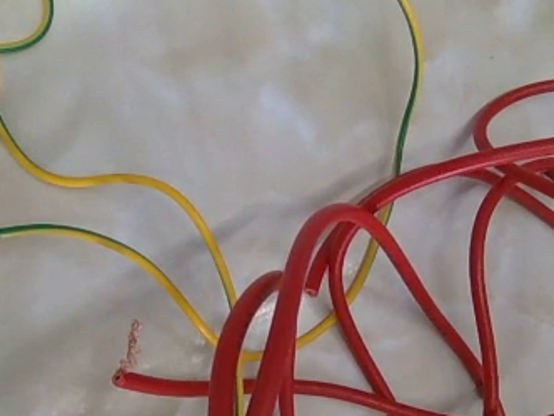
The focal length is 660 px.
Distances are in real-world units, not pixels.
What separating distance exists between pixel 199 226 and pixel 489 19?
0.10 meters

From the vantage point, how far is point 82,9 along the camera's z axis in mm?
143

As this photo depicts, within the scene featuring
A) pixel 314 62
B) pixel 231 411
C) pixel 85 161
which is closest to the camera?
pixel 231 411

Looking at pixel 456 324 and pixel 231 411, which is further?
pixel 456 324

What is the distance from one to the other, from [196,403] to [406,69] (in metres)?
0.10

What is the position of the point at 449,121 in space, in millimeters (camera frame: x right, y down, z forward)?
(44, -22, 176)

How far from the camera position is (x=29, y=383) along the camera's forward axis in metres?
0.12

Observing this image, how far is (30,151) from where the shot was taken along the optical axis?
0.13m

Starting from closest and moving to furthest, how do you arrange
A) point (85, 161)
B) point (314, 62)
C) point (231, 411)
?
1. point (231, 411)
2. point (85, 161)
3. point (314, 62)

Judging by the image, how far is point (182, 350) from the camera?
0.14 m

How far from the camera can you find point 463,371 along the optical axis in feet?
0.54

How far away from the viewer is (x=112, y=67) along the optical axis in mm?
143

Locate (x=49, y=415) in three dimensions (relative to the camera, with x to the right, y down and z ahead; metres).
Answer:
(-0.045, 0.041, 0.124)

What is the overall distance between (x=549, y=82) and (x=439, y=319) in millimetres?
76

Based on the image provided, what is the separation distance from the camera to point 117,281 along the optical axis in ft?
0.44

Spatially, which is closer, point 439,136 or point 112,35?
point 112,35

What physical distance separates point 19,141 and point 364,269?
82 mm

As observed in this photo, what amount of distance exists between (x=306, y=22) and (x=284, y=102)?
0.02m

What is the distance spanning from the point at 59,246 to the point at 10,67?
0.125ft

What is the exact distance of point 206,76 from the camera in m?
0.15

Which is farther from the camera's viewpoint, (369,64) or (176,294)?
(369,64)

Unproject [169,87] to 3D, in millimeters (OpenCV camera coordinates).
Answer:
(-24, -26, 147)

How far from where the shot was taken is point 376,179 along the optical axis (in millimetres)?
164
